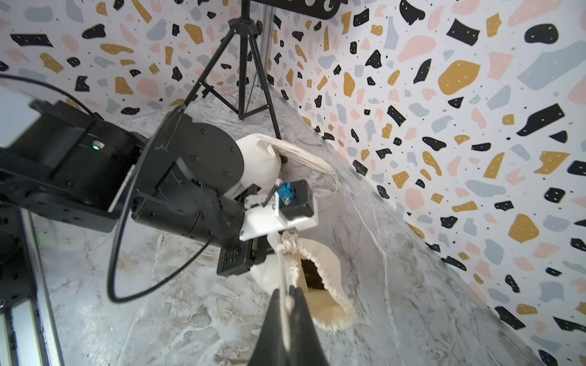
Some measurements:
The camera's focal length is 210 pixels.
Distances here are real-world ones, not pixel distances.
Distance of the spot at x=103, y=242 relative to the spot at x=220, y=112? No need to be exact.
It's about 45 cm.
Distance of the spot at x=182, y=252 relative to the spot at x=302, y=121? No need to be exact.
It's about 55 cm.
Distance of the spot at x=234, y=159 relative to the spot at x=113, y=315? No need to be exact.
It's about 39 cm.
From this vantage point, how far off is the spot at x=103, y=242? No need to be exact.
It's roughly 41 cm from the lens.
